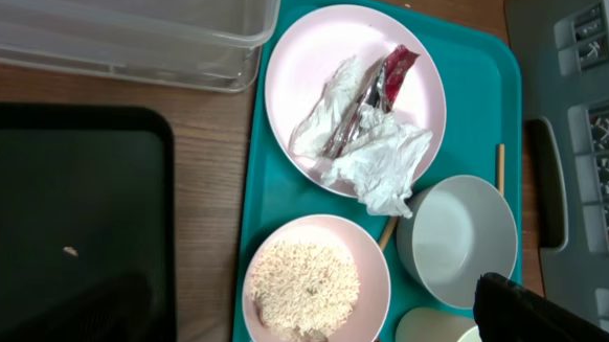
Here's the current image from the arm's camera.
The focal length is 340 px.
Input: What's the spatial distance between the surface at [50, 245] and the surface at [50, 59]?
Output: 140 mm
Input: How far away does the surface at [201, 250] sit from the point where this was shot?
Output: 284 mm
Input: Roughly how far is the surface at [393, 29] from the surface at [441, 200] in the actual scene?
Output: 177 mm
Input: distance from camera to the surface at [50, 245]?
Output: 250 mm
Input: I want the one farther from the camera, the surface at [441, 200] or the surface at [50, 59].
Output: The surface at [441, 200]
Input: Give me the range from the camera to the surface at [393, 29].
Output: 331 mm
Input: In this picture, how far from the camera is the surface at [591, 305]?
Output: 344 mm
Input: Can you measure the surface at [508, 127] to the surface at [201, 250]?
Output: 357 mm
